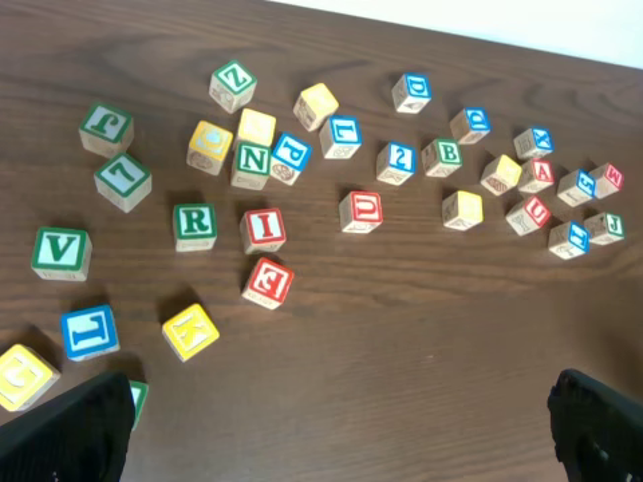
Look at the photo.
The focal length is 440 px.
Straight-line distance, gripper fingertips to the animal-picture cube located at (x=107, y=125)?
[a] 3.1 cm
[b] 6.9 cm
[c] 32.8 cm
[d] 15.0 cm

[c]

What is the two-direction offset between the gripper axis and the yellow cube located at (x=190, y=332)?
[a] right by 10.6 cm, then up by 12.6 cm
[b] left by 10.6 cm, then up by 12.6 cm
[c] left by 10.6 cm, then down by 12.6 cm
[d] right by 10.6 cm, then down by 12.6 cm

[c]

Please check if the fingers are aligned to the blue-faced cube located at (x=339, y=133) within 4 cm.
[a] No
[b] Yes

[b]

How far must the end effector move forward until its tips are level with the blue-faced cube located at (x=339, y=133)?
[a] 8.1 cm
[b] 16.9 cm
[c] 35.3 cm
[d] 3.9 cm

[c]

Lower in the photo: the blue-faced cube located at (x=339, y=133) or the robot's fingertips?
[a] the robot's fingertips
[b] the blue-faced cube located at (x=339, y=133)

[a]

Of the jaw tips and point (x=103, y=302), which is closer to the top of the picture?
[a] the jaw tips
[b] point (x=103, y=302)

[b]

